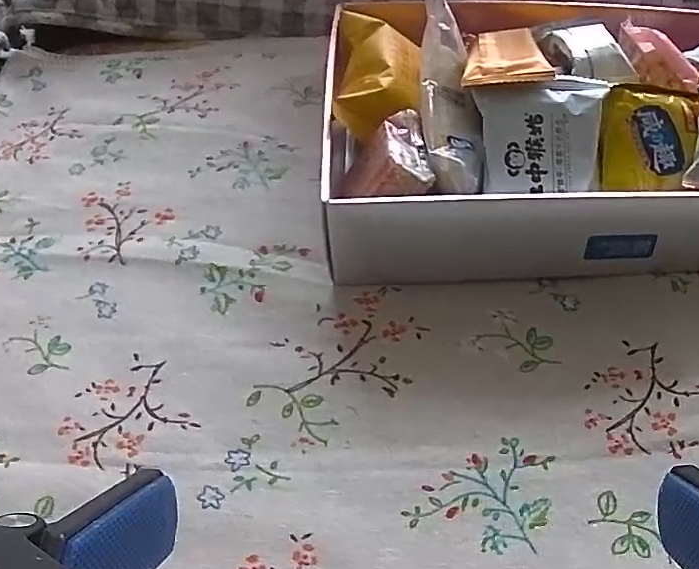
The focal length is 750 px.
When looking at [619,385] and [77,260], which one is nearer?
[619,385]

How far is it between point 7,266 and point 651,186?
303 millimetres

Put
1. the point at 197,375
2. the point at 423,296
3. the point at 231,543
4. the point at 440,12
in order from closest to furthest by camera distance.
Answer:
the point at 231,543
the point at 197,375
the point at 423,296
the point at 440,12

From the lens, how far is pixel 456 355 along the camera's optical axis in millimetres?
293

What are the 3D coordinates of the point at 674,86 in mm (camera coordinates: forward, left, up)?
(330, -157, 98)

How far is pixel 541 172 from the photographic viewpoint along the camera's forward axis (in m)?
0.30

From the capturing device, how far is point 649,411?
0.27 metres

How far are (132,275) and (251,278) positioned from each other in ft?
0.19

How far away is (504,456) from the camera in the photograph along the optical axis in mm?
259

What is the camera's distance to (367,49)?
14.64 inches

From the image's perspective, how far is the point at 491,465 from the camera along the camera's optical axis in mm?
256

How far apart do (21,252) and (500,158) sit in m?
0.23

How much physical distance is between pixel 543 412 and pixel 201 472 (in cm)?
12.8

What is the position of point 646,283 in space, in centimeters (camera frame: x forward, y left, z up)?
(31.2, -13.1, 0.1)

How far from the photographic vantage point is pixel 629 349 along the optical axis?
0.29 m

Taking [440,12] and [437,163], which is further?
[440,12]

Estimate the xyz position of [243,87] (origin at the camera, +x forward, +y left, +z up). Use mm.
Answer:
(437, 65, 119)

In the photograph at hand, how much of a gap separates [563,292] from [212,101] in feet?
0.78

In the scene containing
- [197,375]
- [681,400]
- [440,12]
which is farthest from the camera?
[440,12]

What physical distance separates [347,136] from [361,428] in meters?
0.14

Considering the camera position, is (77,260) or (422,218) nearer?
(422,218)

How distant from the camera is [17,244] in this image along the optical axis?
1.142 ft

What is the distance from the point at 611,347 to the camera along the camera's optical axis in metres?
0.29
